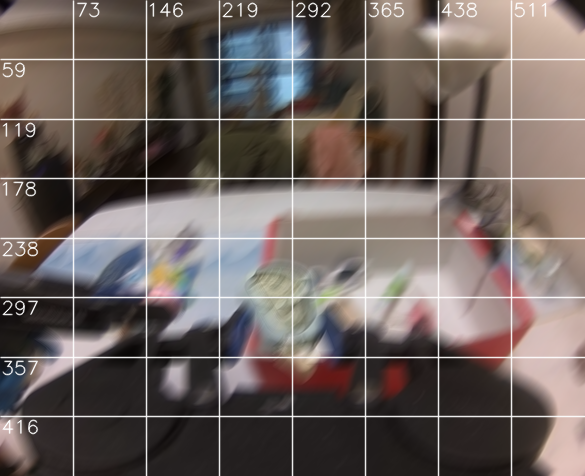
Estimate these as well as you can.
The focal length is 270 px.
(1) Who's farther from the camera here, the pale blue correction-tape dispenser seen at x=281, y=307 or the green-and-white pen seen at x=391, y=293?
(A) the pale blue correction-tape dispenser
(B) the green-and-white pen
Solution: (B) the green-and-white pen
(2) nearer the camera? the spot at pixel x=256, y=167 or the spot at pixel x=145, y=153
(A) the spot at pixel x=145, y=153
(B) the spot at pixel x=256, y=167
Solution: (B) the spot at pixel x=256, y=167
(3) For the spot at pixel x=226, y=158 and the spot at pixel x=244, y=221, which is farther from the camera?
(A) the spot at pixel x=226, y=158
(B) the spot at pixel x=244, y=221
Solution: (A) the spot at pixel x=226, y=158
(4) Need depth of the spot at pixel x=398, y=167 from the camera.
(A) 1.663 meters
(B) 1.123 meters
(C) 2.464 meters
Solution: (B) 1.123 meters
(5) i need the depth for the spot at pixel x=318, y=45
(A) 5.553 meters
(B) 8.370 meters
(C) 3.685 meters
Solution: (C) 3.685 meters
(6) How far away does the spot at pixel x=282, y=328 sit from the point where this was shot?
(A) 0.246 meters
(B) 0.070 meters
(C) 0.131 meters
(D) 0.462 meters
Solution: (C) 0.131 meters
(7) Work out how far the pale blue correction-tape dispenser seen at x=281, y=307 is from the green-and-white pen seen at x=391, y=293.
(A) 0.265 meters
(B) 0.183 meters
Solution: (A) 0.265 meters
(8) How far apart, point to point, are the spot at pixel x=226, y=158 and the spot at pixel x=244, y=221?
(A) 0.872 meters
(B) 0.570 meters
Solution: (A) 0.872 meters
